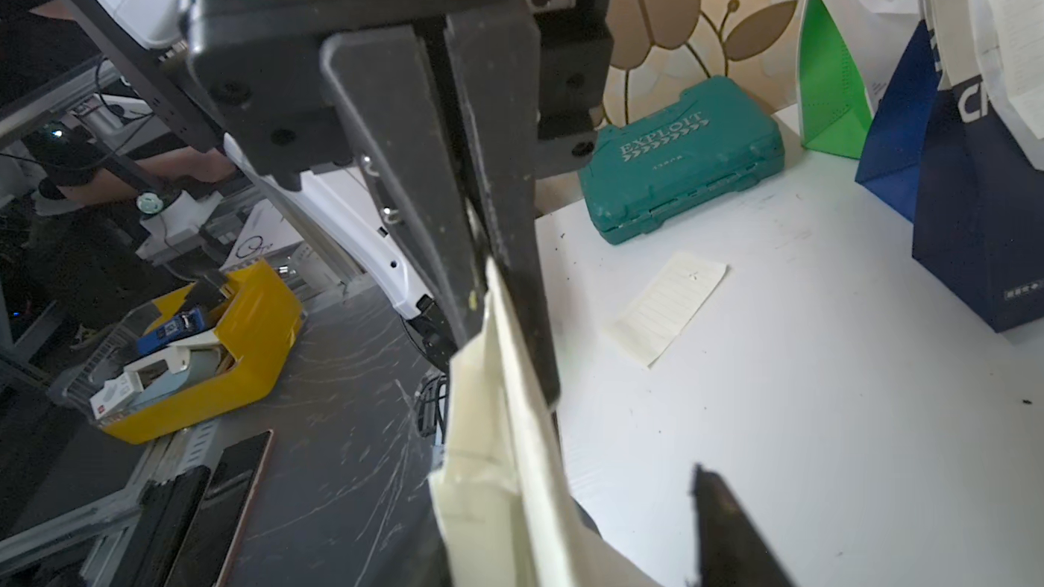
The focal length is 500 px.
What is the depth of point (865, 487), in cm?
34.9
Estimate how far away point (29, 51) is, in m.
0.692
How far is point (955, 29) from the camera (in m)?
0.318
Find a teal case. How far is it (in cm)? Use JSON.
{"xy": [682, 157], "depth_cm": 61.2}
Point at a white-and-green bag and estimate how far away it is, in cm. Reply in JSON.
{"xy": [840, 41], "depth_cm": 51.5}
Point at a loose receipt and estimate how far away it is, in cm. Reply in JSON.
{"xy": [670, 309], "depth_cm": 52.2}
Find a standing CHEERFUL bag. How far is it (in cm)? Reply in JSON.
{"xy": [1041, 218], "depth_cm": 35.0}
